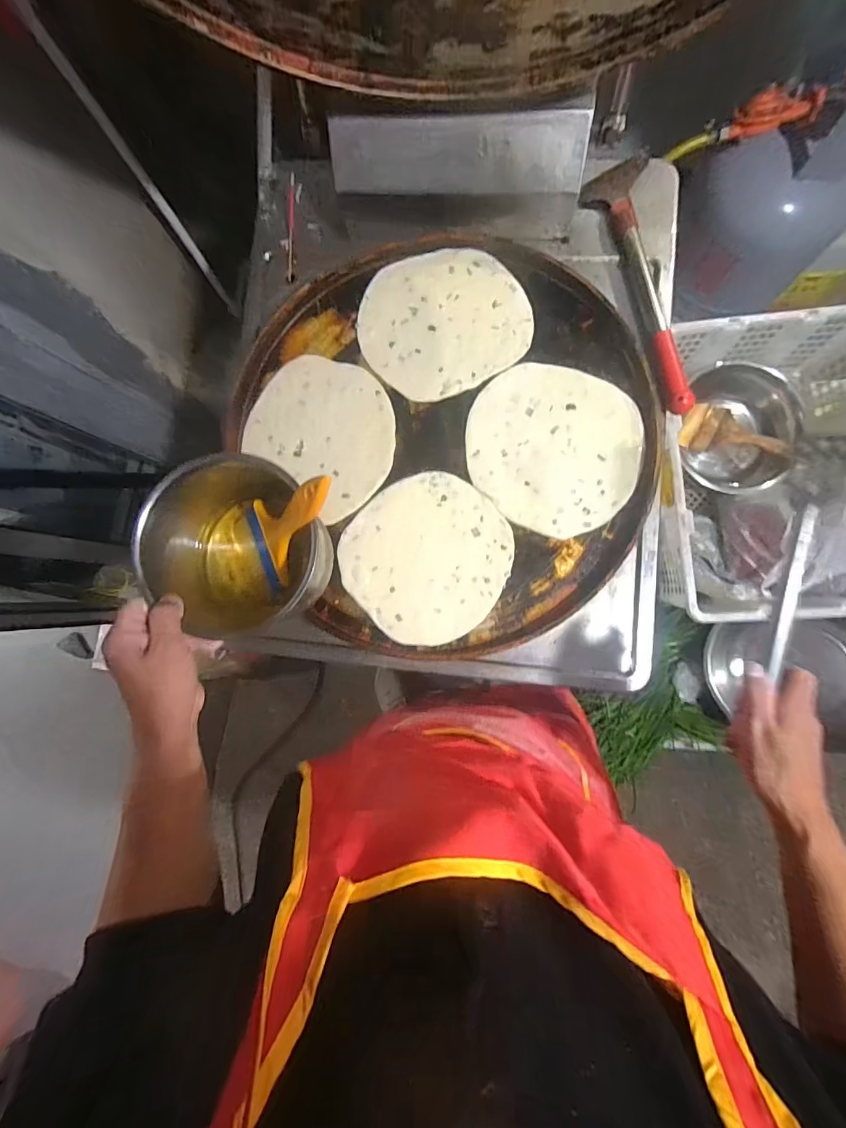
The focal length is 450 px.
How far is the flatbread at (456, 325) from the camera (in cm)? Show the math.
Opposite edges: (355, 325), (534, 325)
Real size ~ 24.4 cm
Size in pixels = 534 - 355 = 179 px
Distance = focal length * real size / size in pixels = 450 * 24.4 / 179 = 61.3 cm
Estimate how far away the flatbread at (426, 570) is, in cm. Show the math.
Opposite edges: (369, 620), (489, 499)
Real size ~ 23.1 cm
Size in pixels = sqrt((489 - 369)**2 + (620 - 499)**2) = 170 px
Distance = focal length * real size / size in pixels = 450 * 23.1 / 170 = 61.1 cm
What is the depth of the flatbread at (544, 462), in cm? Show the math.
Opposite edges: (464, 444), (645, 444)
Real size ~ 24.0 cm
Size in pixels = 645 - 464 = 181 px
Distance = focal length * real size / size in pixels = 450 * 24.0 / 181 = 59.7 cm
